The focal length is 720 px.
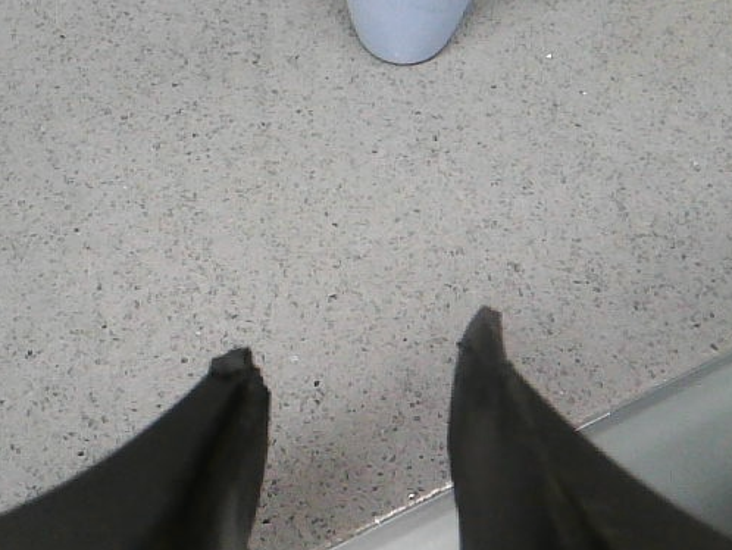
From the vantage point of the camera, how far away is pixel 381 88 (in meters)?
0.39

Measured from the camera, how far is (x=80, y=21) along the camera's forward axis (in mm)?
400

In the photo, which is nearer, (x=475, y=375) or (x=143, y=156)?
(x=475, y=375)

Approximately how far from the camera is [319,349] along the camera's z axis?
0.33 m

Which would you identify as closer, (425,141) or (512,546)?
(512,546)

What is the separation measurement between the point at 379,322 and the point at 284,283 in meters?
0.05

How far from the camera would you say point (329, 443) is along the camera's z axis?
0.32m

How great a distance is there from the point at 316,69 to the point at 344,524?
232 mm

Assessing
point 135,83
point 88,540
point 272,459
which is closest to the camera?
point 88,540

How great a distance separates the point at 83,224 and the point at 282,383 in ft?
0.42

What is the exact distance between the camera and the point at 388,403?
0.32 m

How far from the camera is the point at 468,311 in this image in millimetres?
339

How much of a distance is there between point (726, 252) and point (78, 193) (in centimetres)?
32.0

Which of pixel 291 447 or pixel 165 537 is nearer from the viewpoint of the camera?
pixel 165 537

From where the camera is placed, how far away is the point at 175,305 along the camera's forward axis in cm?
33.8

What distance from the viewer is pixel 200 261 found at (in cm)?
34.7

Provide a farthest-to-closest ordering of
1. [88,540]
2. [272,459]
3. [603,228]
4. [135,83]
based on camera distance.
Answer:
[135,83] → [603,228] → [272,459] → [88,540]

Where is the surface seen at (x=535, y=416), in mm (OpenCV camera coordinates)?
(22, 19, 96)

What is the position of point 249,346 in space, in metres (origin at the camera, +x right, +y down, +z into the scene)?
(-0.053, 0.032, 0.331)

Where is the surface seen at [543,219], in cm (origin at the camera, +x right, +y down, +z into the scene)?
(8.8, -2.8, 35.8)

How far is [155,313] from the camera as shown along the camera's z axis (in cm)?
33.6

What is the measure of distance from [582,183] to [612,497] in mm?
308

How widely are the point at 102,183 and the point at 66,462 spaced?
0.14 m
